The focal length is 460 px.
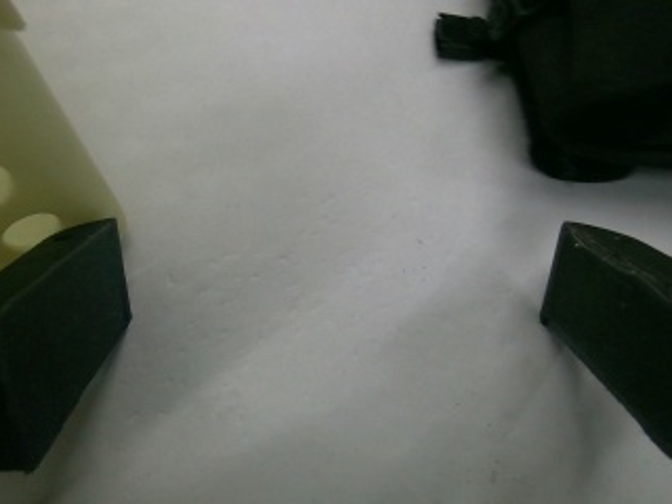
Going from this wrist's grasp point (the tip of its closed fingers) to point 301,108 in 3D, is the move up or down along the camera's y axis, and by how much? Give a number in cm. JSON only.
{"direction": "up", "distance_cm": 4.1}

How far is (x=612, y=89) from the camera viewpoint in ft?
0.33

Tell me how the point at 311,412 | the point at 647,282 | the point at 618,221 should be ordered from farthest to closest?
1. the point at 618,221
2. the point at 311,412
3. the point at 647,282

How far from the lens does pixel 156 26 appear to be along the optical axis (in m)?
0.13

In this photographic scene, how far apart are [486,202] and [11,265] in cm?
10.0

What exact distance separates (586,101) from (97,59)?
126mm

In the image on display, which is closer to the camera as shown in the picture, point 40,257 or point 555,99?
point 40,257

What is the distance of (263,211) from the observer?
0.11 metres

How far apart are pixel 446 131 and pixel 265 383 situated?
79 mm

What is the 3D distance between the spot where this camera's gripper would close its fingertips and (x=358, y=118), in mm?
39

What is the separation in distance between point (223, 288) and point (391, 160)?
0.173 ft

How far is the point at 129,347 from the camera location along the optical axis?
92 mm

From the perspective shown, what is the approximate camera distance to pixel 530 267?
4.22 inches

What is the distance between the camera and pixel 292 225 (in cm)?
10.7

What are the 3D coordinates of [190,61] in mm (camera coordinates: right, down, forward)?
(-41, -54, 126)

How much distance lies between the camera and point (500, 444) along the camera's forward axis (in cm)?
9.1

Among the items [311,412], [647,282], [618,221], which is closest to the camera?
[647,282]

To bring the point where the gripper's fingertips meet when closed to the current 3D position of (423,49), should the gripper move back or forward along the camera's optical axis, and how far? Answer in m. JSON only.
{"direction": "forward", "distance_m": 0.022}

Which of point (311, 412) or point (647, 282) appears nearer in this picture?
point (647, 282)

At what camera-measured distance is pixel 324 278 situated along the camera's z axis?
4.01 inches

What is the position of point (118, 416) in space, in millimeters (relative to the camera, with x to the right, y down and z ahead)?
(-43, 32, 86)

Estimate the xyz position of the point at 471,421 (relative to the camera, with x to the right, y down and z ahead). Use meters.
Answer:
(0.027, 0.034, 0.092)

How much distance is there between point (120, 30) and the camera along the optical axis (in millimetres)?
129

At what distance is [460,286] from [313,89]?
0.216ft

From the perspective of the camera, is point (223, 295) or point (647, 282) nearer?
point (647, 282)

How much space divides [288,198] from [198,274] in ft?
0.09

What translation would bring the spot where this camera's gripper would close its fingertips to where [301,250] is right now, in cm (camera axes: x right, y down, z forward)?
(-1.1, -0.2, -0.8)
